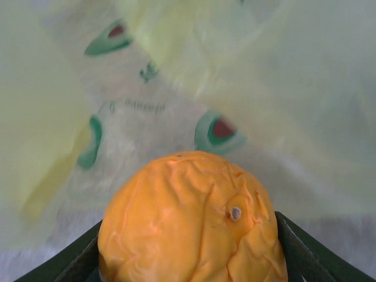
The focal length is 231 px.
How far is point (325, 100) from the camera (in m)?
0.153
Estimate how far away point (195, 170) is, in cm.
8.0
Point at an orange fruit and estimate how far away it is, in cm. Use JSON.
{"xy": [191, 229], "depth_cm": 6.5}
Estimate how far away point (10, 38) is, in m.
0.264
